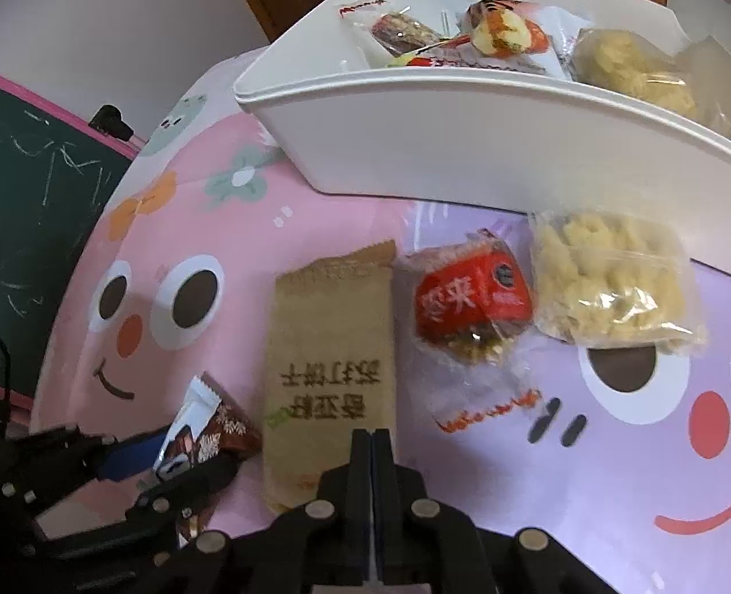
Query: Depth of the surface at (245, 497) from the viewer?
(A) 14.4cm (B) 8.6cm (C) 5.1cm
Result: A
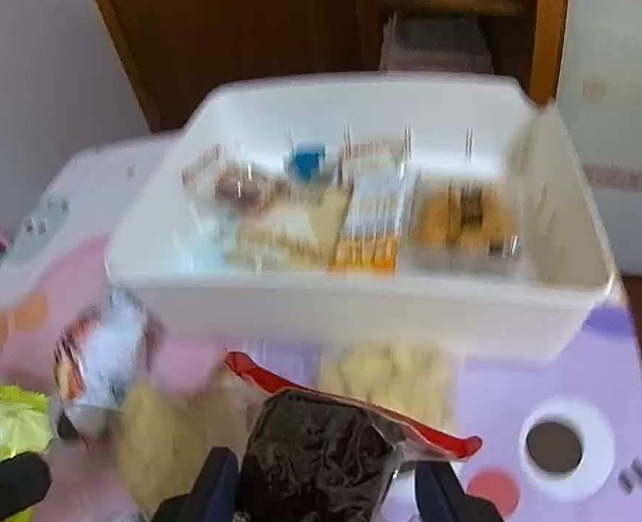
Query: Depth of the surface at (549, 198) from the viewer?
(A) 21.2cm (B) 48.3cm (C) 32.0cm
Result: C
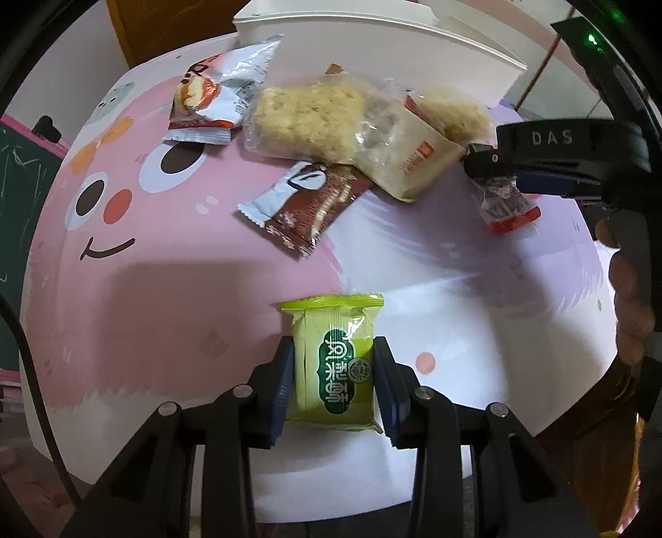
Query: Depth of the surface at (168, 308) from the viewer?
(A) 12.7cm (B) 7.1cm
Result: A
